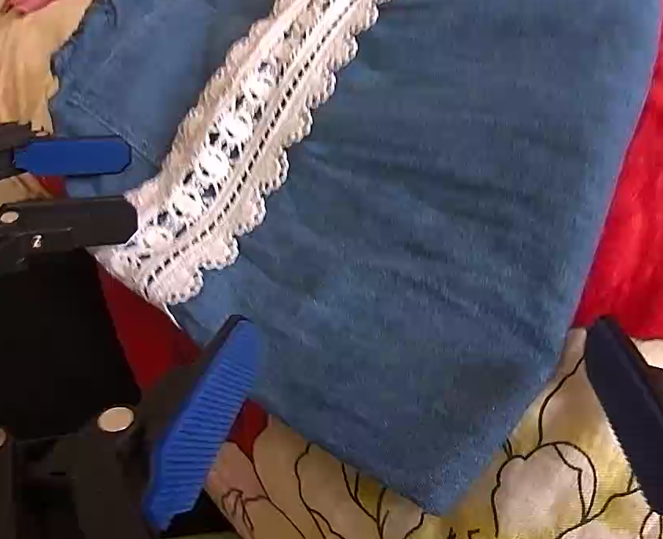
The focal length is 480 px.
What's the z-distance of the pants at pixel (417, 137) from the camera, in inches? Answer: about 6.6 inches
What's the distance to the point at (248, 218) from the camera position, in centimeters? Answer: about 18.1 centimeters
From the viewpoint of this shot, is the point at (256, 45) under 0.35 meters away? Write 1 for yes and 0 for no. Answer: 1
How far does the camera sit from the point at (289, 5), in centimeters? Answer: about 20.6 centimeters
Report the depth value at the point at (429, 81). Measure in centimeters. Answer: about 17.0 centimeters
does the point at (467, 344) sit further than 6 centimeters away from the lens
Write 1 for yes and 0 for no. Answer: 1
